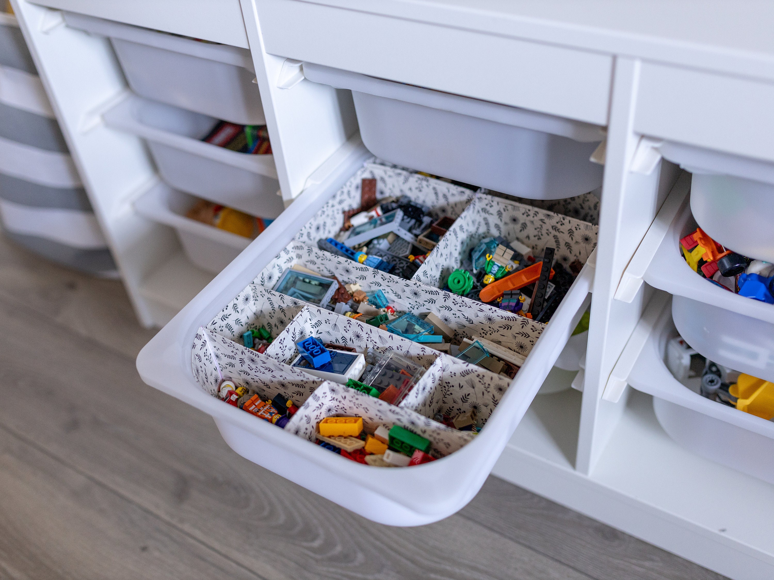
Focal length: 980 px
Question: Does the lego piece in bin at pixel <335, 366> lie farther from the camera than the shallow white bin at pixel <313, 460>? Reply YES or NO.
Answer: YES

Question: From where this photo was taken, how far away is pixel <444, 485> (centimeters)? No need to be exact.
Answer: 71 centimeters

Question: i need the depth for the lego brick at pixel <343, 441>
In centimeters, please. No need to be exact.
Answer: 81 centimeters

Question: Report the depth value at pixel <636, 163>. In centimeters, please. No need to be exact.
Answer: 76 centimeters

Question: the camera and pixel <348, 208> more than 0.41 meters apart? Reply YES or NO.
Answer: YES

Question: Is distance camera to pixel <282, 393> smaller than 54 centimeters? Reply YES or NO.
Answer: NO

